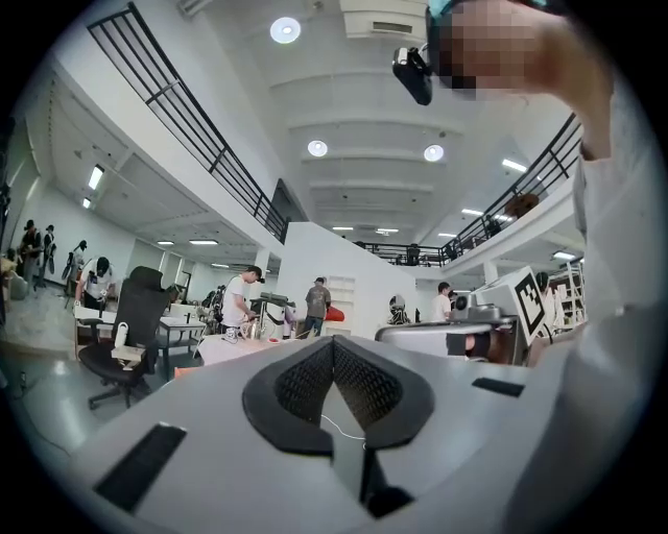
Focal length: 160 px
Comparing the surface at (316, 214) and the surface at (266, 205), the more distant object is the surface at (316, 214).
The distance between the lens and the surface at (433, 282) is 5.40m.
The 3D distance between the surface at (297, 233) and the surface at (316, 214) comes to 3.12m.
The z-distance from the camera to the surface at (231, 153) is 2.40m.
Of the surface at (411, 240) and the surface at (384, 203), the shallower in depth is the surface at (384, 203).
